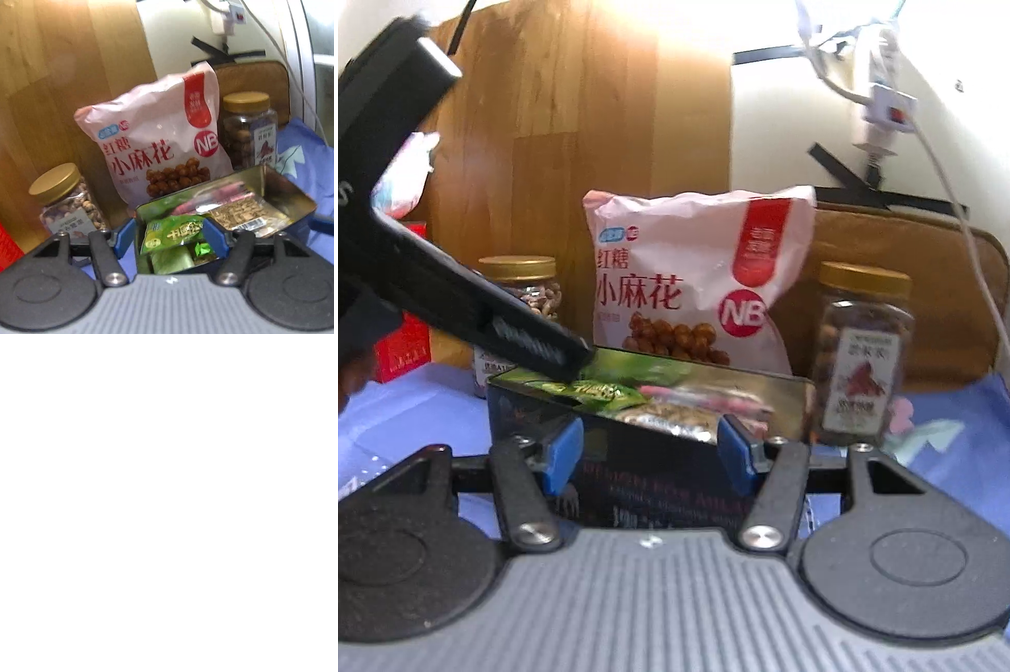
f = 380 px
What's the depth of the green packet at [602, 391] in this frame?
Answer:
246 millimetres
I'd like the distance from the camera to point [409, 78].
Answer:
64 millimetres
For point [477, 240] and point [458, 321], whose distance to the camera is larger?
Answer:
point [477, 240]
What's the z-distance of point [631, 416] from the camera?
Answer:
205 millimetres
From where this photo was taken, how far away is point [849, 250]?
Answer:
379 millimetres
